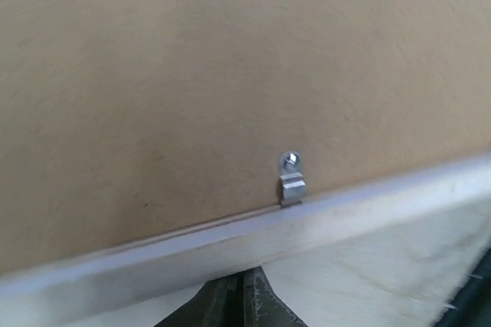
Is the small metal clip within 0.02 m of the gripper's line of approach?
a) Yes
b) No
b
how far to the hardboard at (94, 111) from the fingertips
a) 0.02 m
b) 0.04 m
c) 0.08 m
c
